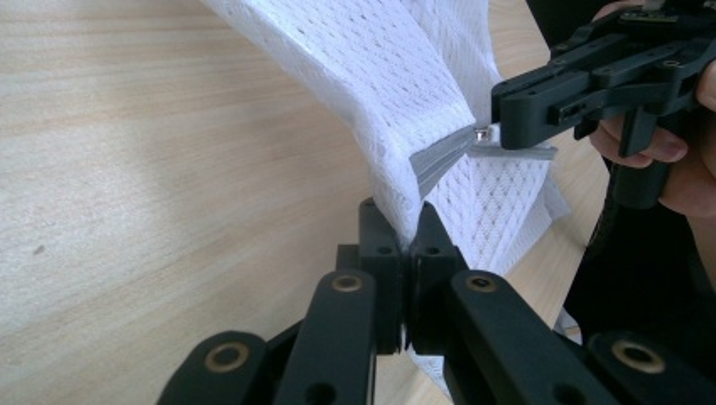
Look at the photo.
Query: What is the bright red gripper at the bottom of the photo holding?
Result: The gripper is black, and it's holding white mesh fabric.
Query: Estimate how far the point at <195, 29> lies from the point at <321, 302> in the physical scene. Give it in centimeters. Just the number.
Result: 12.0
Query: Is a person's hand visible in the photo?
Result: Yes, at the right edge.
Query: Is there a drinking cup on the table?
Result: No, there is no drinking cup in view.
